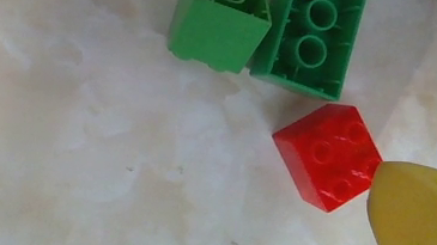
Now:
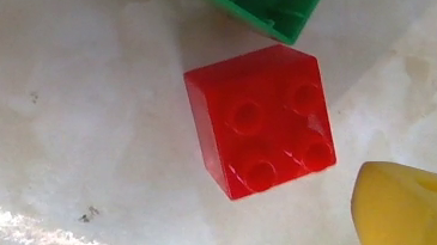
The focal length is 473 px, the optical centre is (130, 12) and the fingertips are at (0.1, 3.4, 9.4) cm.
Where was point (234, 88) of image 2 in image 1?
[308, 135]
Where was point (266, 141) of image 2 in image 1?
[339, 166]
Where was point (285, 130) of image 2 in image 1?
[349, 156]
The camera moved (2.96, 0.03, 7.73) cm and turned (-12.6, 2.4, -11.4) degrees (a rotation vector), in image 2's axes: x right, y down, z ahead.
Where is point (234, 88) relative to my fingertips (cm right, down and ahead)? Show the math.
In image 1: (308, 135)
Lens distortion: small, but the parallax is too slight for a reliable depth
Depth ≈ 11.8 cm
Right of the camera = (x - centre x) × depth / focal length = (234 - 130) × 11.8 / 473 = 2.6 cm
Down from the camera = (y - centre y) × depth / focal length = (88 - 12) × 11.8 / 473 = 1.9 cm
From the fingertips = (right, down, depth) - fingertips = (2.6, 1.9, 11.8) - (0.1, 3.4, 9.4) = (2.5, -1.5, 2.4) cm
Between the fingers? no
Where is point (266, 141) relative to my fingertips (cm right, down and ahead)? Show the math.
In image 1: (339, 166)
Lens distortion: small
Corrected for the turn = (339, 166) rotated by (12.6, -2.4, 11.4) degrees = (284, 89)
Disparity in y = 89 - 141 = -52 px
Pixels from centre = 89 - 12 = 77 px
Depth = (focal length × move down - pixels from centre × move ahead) / disparity = (473 × 0.03 - 77 × 7.73) / (-52) = (14.19 - 595.21) / (-52) = -581.02 / (-52) = 11.2 cm
Right of the camera = (x - centre x) × depth / focal length = (266 - 130) × 11.2 / 473 = 3.2 cm
Down from the camera = (y - centre y) × depth / focal length = (141 - 12) × 11.2 / 473 = 3.1 cm
From the fingertips = (right, down, depth) - fingertips = (3.2, 3.1, 11.2) - (0.1, 3.4, 9.4) = (3.1, -0.3, 1.8) cm
Between the fingers? no
